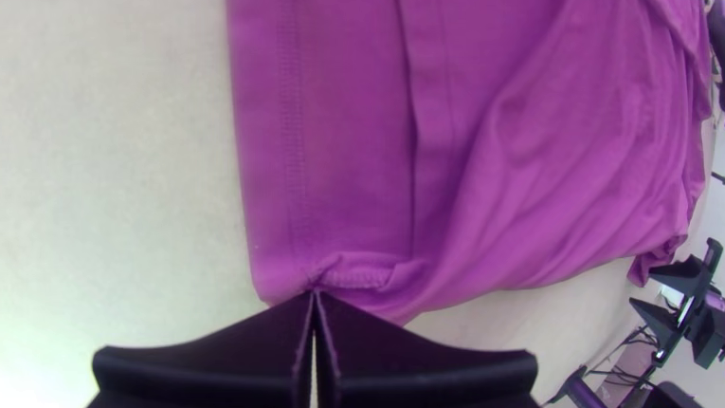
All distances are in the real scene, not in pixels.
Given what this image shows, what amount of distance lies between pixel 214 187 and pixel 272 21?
0.060 metres

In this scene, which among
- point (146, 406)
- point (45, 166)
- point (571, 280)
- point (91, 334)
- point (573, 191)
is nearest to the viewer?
point (146, 406)

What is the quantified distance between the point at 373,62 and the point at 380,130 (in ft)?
0.082

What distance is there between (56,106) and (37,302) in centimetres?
9.2

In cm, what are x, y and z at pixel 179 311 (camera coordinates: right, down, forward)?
(-7.4, 4.5, 11.4)

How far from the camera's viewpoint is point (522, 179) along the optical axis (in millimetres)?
144

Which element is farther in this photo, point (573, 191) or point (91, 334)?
point (573, 191)

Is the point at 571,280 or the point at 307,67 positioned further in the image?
the point at 571,280

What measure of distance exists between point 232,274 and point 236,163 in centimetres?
4.4

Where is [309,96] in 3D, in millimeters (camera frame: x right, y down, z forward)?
(-17, -36, 104)

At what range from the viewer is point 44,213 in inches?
3.17

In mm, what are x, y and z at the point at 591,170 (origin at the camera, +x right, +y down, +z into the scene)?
(143, -22, 165)

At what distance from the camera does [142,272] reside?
4.08 inches

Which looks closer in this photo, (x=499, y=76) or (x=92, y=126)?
(x=92, y=126)

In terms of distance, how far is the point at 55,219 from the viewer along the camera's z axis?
0.273 feet

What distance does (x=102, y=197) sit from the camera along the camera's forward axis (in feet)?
0.293

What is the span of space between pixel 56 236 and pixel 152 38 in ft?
0.280

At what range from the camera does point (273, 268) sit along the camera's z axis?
11.8cm

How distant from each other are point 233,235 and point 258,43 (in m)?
0.068

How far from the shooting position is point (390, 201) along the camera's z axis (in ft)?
0.416

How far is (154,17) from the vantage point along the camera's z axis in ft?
0.252

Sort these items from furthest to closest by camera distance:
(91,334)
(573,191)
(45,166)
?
1. (573,191)
2. (91,334)
3. (45,166)

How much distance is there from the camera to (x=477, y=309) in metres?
0.174
